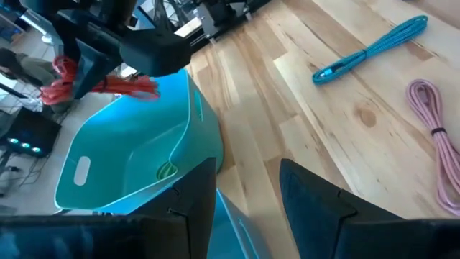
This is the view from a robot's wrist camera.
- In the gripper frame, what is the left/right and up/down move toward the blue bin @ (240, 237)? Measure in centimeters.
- left 0.3 cm and down 8.9 cm
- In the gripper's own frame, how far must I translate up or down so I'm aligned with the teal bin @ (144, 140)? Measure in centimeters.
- down 13.6 cm
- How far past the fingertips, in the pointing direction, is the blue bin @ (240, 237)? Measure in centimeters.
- about 5.1 cm
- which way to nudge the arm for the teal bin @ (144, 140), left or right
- left
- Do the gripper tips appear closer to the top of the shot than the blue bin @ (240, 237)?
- yes
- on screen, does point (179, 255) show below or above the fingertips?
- below
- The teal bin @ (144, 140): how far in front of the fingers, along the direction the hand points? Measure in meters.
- about 0.373 m
